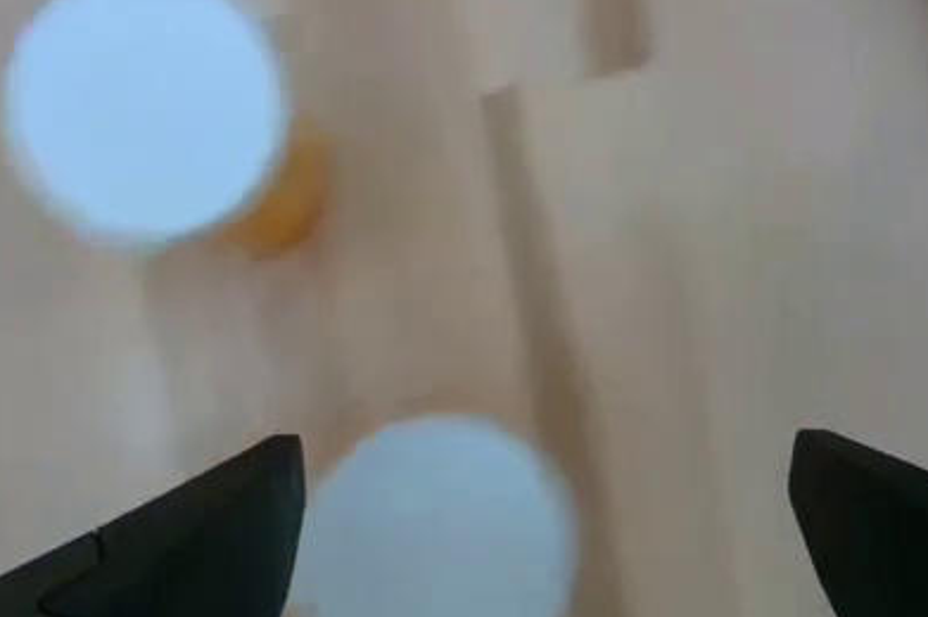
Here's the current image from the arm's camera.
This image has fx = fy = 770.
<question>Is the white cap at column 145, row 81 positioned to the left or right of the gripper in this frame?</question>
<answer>That's left.</answer>
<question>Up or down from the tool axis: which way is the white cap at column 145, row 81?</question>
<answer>Go up.</answer>
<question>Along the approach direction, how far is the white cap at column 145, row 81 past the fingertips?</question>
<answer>About 0.036 m, forward only.</answer>
